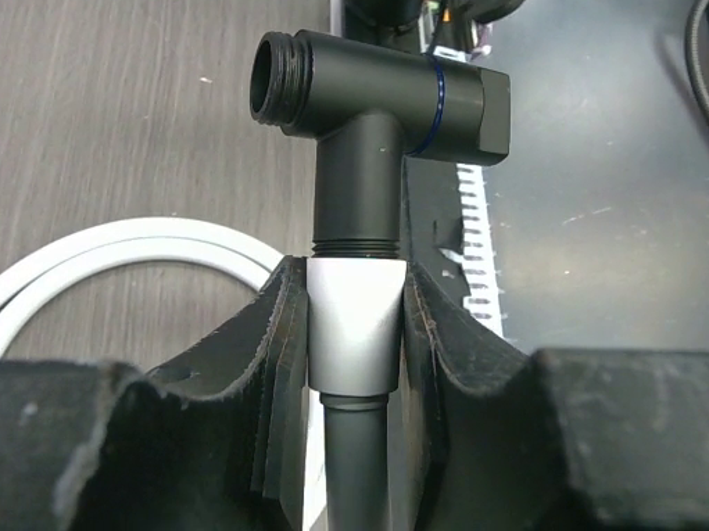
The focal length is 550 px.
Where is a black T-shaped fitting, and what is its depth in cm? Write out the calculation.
Pixel: (375, 104)
Edges: (350, 257), (392, 51)
Apparent size = √((392 − 350)² + (257 − 51)²) = 210 px
True size ≈ 4.6 cm
Distance = focal length × true size ÷ apparent size = 550 × 4.6 ÷ 210 = 12.0 cm
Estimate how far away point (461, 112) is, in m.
0.129
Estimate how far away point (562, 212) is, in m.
0.460
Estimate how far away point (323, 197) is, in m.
0.120
